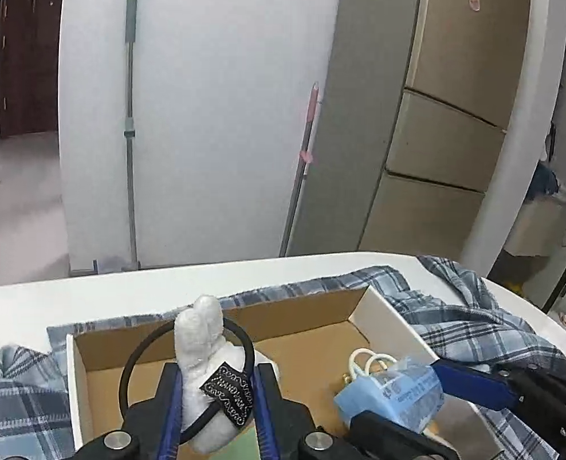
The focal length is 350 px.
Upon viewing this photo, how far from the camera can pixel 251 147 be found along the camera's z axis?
4.319 feet

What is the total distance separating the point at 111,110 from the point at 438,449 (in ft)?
4.04

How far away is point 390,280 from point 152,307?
269mm

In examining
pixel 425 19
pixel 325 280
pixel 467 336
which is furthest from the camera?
pixel 425 19

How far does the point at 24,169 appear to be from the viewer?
88.64 inches

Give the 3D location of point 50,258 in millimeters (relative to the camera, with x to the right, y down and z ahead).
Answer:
(-1122, 106, 1438)

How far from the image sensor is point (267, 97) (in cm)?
124.5

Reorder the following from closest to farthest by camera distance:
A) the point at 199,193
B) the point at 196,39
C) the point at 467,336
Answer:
the point at 467,336 → the point at 196,39 → the point at 199,193

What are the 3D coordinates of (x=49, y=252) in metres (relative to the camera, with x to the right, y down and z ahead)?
(-1.150, 0.082, 1.472)

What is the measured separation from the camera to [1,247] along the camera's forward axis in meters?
1.41

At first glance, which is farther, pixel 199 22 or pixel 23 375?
pixel 199 22

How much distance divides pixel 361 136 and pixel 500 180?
0.76 meters

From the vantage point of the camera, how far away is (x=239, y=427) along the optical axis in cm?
10.5

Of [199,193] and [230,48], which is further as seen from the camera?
[199,193]

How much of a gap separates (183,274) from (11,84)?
3.87 meters

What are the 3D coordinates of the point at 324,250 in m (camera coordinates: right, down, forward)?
(0.158, 0.073, 1.328)

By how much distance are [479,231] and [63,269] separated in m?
1.93

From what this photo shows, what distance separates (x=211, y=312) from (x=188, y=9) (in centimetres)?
119.0

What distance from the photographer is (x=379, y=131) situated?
3.305 feet

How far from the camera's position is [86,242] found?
1229 millimetres

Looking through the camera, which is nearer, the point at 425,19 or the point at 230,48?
the point at 425,19

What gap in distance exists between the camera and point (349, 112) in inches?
45.40

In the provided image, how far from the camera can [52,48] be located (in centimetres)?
266.7
